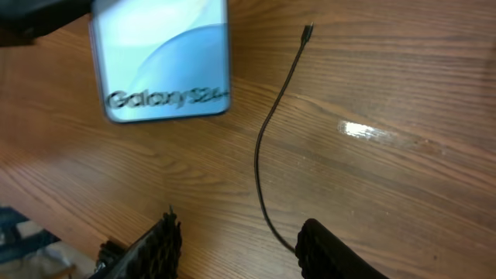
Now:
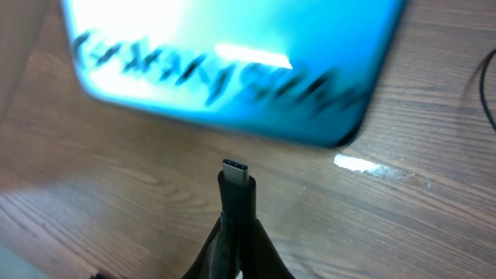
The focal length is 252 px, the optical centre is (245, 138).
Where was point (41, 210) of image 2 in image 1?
[49, 183]
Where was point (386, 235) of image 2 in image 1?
[391, 207]
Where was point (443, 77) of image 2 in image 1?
[474, 22]
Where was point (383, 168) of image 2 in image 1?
[391, 135]
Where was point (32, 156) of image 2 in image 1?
[33, 130]
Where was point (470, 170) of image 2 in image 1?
[494, 135]
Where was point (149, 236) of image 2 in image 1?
[151, 207]
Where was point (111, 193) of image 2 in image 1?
[111, 166]
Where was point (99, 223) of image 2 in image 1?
[103, 195]
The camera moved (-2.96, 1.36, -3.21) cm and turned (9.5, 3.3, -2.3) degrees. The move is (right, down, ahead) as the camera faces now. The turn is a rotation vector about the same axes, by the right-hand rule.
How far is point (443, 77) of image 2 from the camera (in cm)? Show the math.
In image 1: (474, 22)
Lens distortion: small
Corrected for the turn = (474, 22) rotated by (-9.5, -3.3, 2.3) degrees = (441, 81)
Shift in y = 81 − 77 = 4 px, too small to triangulate
Depth by eye ≈ 35.8 cm
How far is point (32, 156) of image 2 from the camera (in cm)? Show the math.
In image 1: (33, 130)
Lens distortion: small
Corrected for the turn = (33, 130) rotated by (-9.5, -3.3, 2.3) degrees = (5, 163)
Shift in x = 5 − 32 = -27 px
Pixels from centre = 5 − 245 = -240 px
Depth = (focal length × move right − pixels from centre × move ahead) ÷ shift = (252 × (-2.96) − (-240) × (-3.21)) ÷ (-27) = (-745.92 − 770.4) ÷ (-27) = -1516.32 ÷ (-27) = 56.2 cm
